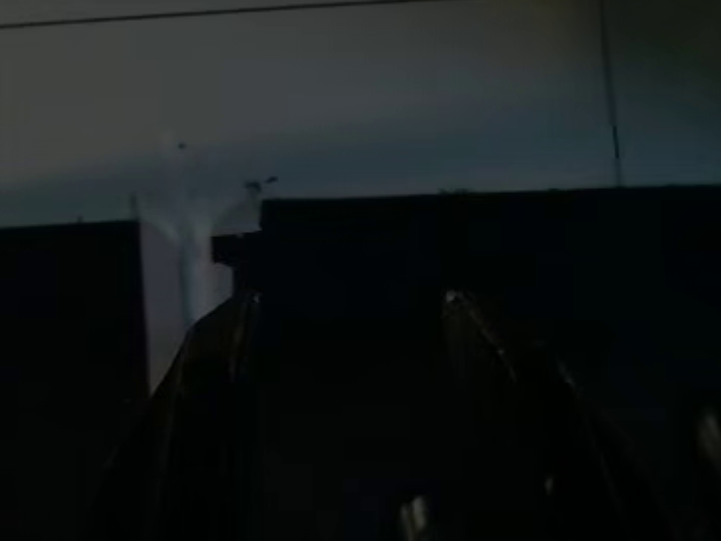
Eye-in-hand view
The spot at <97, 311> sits 672 mm from the camera.
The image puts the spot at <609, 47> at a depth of 754 mm.
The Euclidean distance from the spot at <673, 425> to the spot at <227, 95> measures 460 mm.
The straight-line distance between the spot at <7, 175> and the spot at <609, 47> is 549 mm.
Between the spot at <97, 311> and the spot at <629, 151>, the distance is 477 mm.
